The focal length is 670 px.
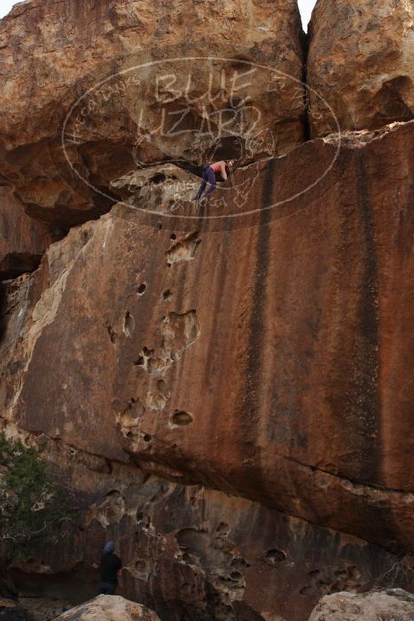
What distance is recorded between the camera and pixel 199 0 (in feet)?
29.5

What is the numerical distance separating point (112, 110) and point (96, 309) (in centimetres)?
301

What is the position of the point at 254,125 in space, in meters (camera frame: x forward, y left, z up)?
(9.45, -0.67, 2.63)

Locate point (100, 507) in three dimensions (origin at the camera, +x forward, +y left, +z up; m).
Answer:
(8.05, 1.29, -2.38)

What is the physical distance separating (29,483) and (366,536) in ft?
13.5

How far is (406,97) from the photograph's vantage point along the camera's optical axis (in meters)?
8.38

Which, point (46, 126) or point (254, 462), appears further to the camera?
point (46, 126)

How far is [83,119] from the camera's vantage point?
32.8 feet

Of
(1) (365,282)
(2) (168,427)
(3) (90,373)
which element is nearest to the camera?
(1) (365,282)

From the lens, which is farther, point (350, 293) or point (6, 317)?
point (6, 317)

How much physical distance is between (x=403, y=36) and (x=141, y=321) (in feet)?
15.6

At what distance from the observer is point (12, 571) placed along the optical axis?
8451 millimetres

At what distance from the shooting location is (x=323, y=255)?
6264 millimetres

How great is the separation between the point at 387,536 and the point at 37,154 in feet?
26.3

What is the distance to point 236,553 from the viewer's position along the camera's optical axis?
672 cm

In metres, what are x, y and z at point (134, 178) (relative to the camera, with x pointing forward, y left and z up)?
(9.65, 1.06, 1.91)

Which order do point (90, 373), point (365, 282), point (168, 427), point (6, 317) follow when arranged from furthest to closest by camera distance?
1. point (6, 317)
2. point (90, 373)
3. point (168, 427)
4. point (365, 282)

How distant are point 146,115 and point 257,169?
10.4 feet

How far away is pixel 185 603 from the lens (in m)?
6.96

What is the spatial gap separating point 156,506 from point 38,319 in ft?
13.8

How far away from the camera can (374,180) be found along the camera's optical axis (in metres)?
6.03

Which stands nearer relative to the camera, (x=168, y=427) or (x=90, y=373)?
(x=168, y=427)

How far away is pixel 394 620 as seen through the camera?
4264 millimetres
